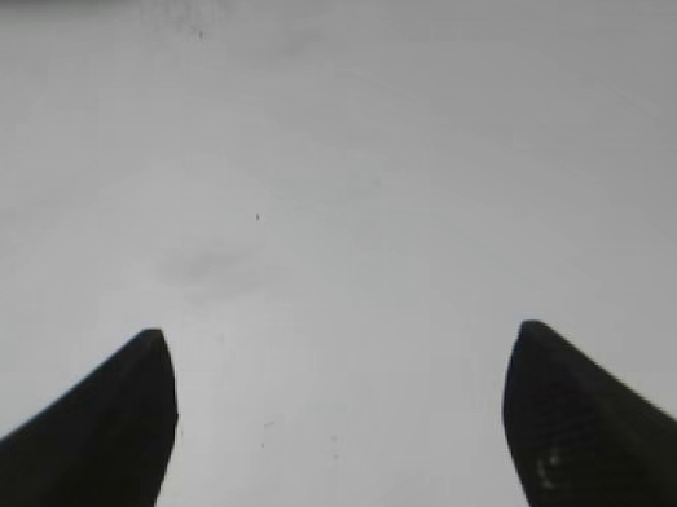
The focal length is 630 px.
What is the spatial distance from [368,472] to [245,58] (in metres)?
0.261

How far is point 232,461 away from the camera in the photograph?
293mm

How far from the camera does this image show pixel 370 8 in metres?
0.422

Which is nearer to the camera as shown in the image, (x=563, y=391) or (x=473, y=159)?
(x=563, y=391)

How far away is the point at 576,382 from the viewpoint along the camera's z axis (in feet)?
0.309

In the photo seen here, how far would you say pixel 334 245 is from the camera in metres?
0.344

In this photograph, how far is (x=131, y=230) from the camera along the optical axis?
349mm

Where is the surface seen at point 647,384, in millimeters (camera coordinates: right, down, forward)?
(149, 63, 307)

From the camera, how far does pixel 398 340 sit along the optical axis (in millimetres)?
319

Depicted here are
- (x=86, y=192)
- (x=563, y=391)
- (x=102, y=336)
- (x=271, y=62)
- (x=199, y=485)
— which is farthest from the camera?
(x=271, y=62)

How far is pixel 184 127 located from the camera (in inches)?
14.97

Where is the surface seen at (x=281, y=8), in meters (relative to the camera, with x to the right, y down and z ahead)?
(-0.038, -0.163, 0.423)

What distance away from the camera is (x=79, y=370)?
31.3cm

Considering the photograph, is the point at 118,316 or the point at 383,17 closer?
the point at 118,316

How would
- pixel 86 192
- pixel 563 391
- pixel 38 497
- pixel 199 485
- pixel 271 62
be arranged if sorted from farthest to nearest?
pixel 271 62 → pixel 86 192 → pixel 199 485 → pixel 563 391 → pixel 38 497

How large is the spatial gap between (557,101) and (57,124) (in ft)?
0.987

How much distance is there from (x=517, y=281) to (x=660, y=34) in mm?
209

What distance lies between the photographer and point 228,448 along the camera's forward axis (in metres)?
0.296

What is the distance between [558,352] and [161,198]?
11.48 inches

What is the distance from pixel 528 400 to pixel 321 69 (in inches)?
12.84

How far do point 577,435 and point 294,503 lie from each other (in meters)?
0.218

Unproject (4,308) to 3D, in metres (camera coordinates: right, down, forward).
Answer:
(-0.169, 0.028, 0.329)

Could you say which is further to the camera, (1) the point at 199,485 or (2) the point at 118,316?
(2) the point at 118,316
